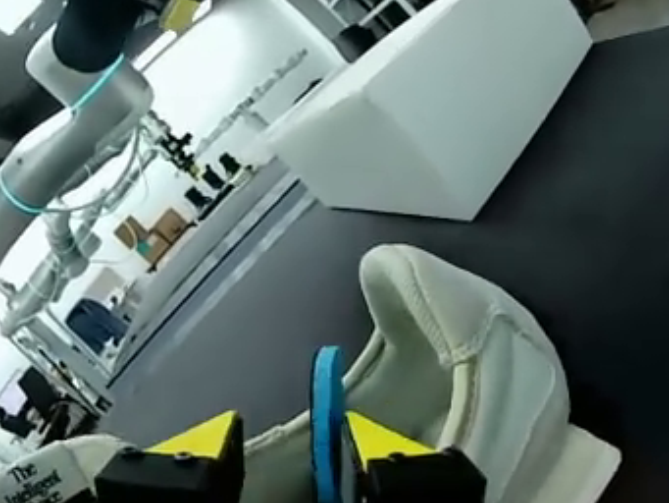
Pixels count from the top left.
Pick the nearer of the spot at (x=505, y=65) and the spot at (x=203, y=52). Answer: the spot at (x=505, y=65)
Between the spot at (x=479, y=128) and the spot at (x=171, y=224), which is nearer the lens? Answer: the spot at (x=479, y=128)
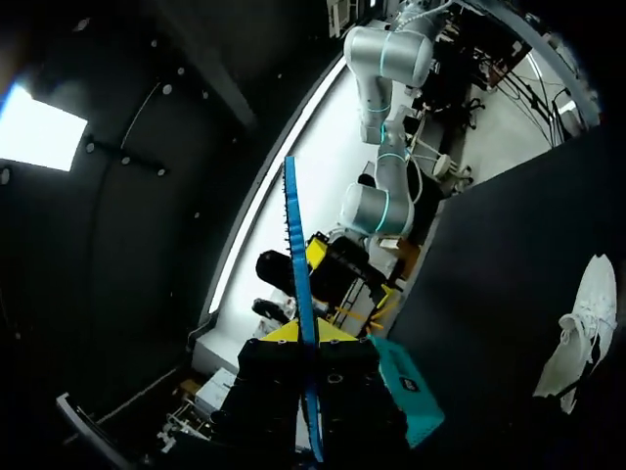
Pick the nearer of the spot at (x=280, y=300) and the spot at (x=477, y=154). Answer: the spot at (x=477, y=154)
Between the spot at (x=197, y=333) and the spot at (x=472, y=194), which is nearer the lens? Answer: the spot at (x=472, y=194)
